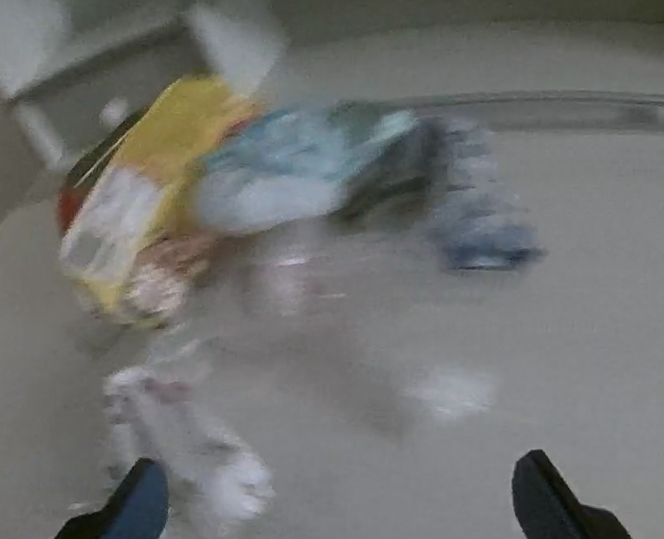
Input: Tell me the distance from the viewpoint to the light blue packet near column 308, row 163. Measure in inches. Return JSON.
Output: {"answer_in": 9}
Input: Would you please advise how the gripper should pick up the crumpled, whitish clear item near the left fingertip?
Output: Pinch it gently by a raised fold.
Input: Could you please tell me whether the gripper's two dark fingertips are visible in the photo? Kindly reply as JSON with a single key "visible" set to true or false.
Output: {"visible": true}
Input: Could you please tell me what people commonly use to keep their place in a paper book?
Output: A bookmark
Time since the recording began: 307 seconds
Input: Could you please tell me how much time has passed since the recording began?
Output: 307 seconds
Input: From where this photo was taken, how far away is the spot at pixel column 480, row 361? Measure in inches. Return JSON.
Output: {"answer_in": 8}
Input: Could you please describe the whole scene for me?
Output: The photo is blurry and looks down on a pale grey surface with a group of crumpled, packet-like items near the top, including yellow, light blue and darker blue-grey ones. A whitish, partly clear crumpled item lies apart at the lower left. Two dark gripper fingertips show at the bottom edge.
